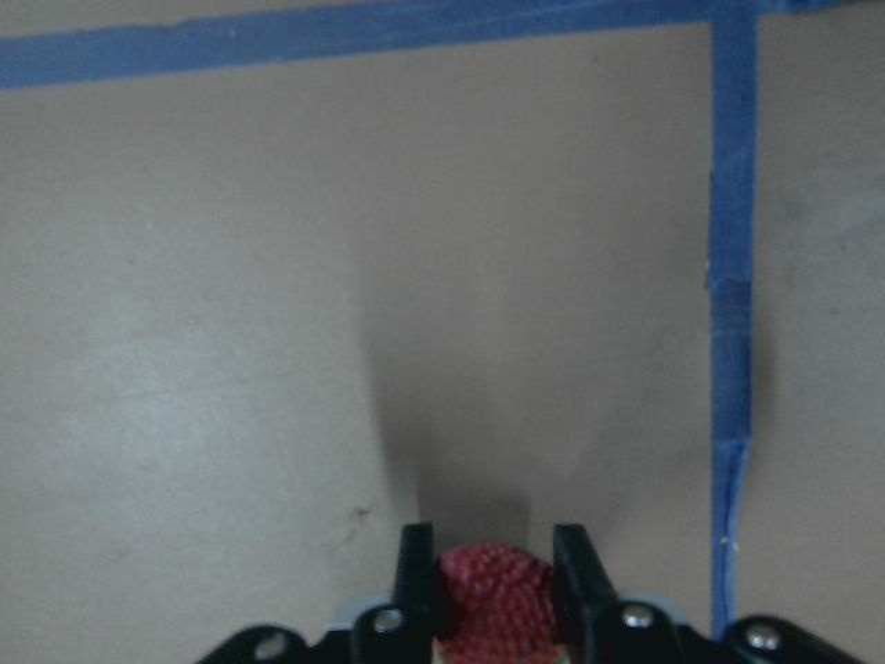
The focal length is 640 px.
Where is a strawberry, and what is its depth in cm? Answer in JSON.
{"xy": [495, 584], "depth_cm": 13.7}
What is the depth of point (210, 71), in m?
0.135
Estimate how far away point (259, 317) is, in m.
0.147
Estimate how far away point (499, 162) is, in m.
0.142
